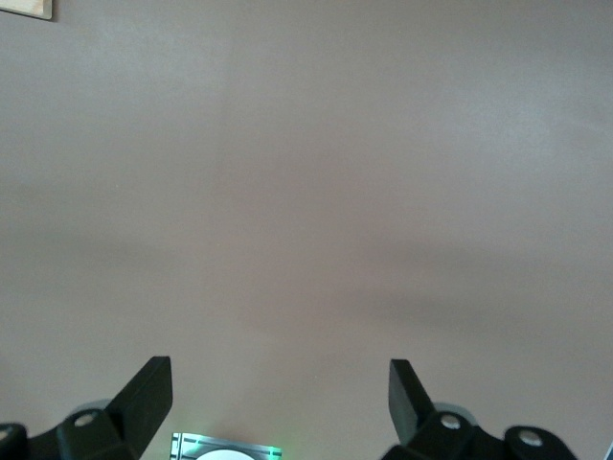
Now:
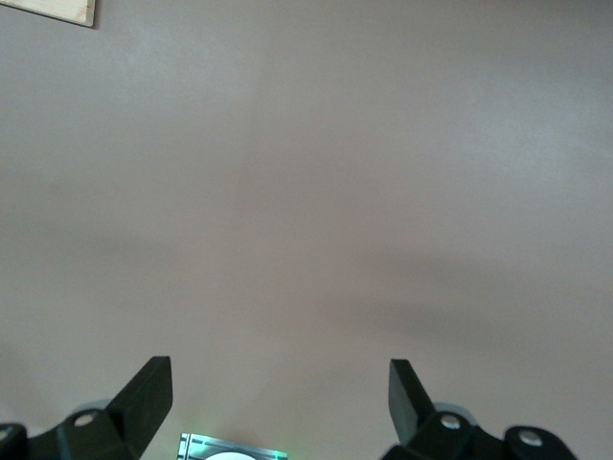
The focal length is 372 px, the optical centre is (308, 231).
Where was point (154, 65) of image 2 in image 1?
[119, 57]
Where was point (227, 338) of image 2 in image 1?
[212, 335]
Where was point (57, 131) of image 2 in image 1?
[24, 131]
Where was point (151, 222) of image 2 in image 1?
[127, 220]
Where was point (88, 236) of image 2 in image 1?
[64, 237]
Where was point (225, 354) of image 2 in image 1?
[211, 351]
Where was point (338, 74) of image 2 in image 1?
[309, 57]
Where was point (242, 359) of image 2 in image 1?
[229, 356]
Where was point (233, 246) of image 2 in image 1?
[212, 241]
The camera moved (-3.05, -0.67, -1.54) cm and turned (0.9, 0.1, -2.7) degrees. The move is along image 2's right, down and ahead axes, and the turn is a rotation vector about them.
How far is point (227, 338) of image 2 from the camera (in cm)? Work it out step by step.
Same point in image 1: (212, 335)
Lens distortion: small
Corrected for the turn = (212, 335) rotated by (-0.9, -0.1, 2.7) degrees = (206, 337)
Parallax in x = 206 - 227 = -21 px
Pixels from centre = 206 - 308 = -102 px
Depth = (focal length × move right - pixels from centre × move ahead) / parallax = (372 × (-3.05) - (-102) × (-1.54)) / (-21) = (-1134.6 - 157.08) / (-21) = -1291.68 / (-21) = 61.5 cm
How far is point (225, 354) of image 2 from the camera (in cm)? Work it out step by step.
Same point in image 1: (211, 351)
Lens distortion: small
Corrected for the turn = (211, 351) rotated by (-0.9, -0.1, 2.7) degrees = (204, 353)
Parallax in x = 204 - 225 = -21 px
Pixels from centre = 204 - 308 = -104 px
Depth = (focal length × move right - pixels from centre × move ahead) / parallax = (372 × (-3.05) - (-104) × (-1.54)) / (-21) = (-1134.6 - 160.16) / (-21) = -1294.76 / (-21) = 61.7 cm
